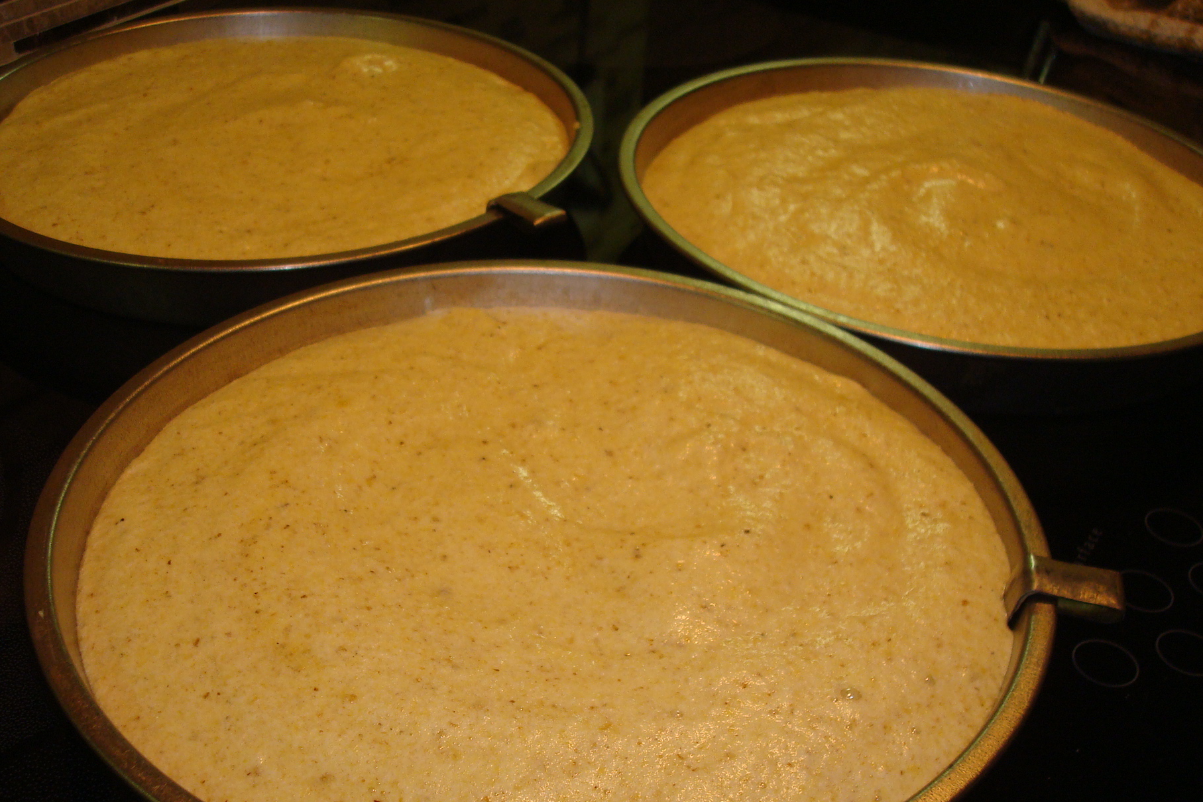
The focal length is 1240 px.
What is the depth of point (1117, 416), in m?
0.371
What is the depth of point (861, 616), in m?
0.297
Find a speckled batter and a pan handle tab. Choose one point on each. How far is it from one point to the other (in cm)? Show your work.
Speckled batter: pixel (547, 602), depth ~ 29.4 cm
Pan handle tab: pixel (1066, 590), depth ~ 27.5 cm
Difference across the image ~ 11.6 cm
Depth difference = 29.4 - 27.5 = 1.9 cm
Straight-line distance = sqrt(difference across the image**2 + depth difference**2) = sqrt(11.6**2 + 1.9**2) = 11.8 cm
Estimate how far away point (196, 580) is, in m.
0.294
